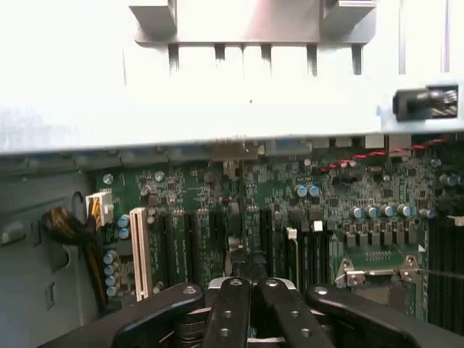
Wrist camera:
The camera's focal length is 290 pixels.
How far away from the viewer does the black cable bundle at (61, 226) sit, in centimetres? 16.6 centimetres
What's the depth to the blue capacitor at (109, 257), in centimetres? 22.8 centimetres
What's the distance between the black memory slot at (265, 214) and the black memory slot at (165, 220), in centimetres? 7.9 centimetres
